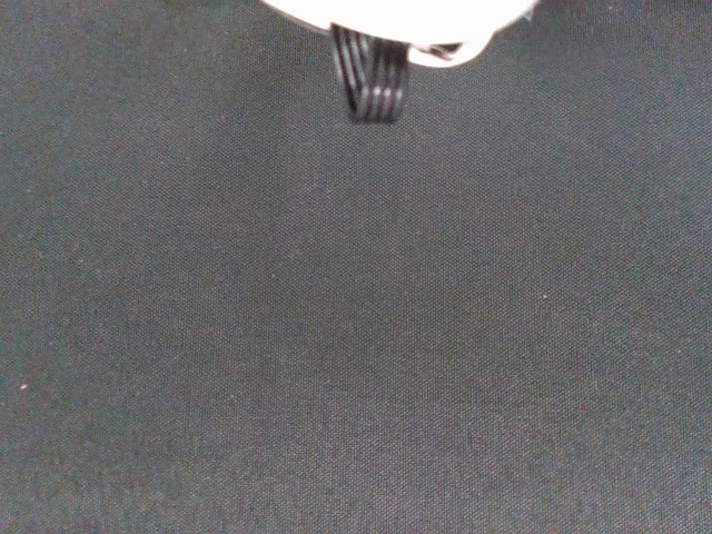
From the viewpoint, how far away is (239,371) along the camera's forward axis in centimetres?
18.9

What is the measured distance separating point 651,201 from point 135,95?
0.152m

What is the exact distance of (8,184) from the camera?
0.197 meters

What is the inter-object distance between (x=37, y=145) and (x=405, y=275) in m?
0.113

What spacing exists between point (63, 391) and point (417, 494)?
0.101 m

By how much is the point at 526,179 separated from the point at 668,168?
40 mm

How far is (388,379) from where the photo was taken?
0.188 metres

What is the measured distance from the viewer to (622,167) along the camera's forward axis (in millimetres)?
196

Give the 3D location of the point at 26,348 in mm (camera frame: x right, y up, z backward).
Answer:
(-92, -22, -191)

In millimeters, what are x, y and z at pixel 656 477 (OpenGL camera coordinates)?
(80, -56, -183)

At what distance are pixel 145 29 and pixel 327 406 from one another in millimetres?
123

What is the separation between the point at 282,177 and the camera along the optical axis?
19.7 centimetres

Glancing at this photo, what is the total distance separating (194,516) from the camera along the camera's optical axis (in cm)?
18.3

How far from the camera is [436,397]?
0.187 metres

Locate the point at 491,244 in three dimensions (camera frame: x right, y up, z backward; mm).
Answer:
(38, 7, -193)

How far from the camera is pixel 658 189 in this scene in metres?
0.195

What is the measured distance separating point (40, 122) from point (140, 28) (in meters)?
0.040

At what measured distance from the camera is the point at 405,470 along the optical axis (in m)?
0.184
